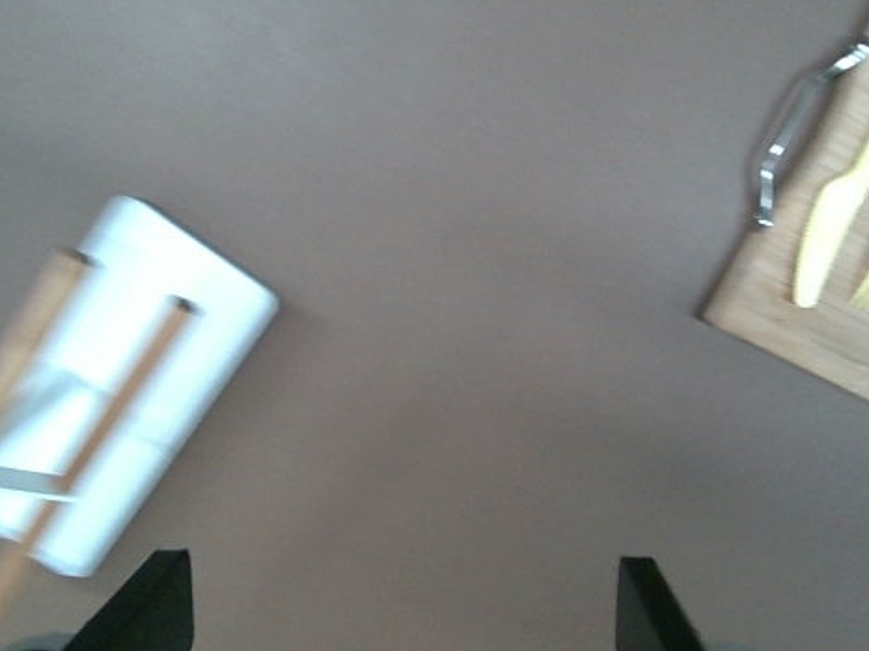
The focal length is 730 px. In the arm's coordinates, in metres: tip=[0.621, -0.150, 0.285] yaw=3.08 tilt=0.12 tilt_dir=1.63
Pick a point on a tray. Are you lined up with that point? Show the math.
Tray: pixel (204, 372)
Going straight down, the gripper lands at: (427, 329)
Offset right in the image: about -0.136 m
Offset up in the image: about -0.022 m
Image right, in the arm's axes = (cos(yaw), sin(yaw)) = (cos(3.08), sin(3.08)) = (-0.998, 0.062)
Image up, in the arm's axes = (-sin(yaw), cos(yaw)) = (-0.062, -0.998)
Move = offset right * image right + offset up * image up = -0.136 * (-0.998, 0.062) + (-0.022) * (-0.062, -0.998) = (0.137, 0.014) m
New position = tip + move = (0.621, -0.150) + (0.137, 0.014) = (0.758, -0.136) m
Length of the move = sqrt(0.137^2 + 0.014^2) = 0.138 m
Lined up (within 0.02 m)? 0.138 >= 0.02, so no
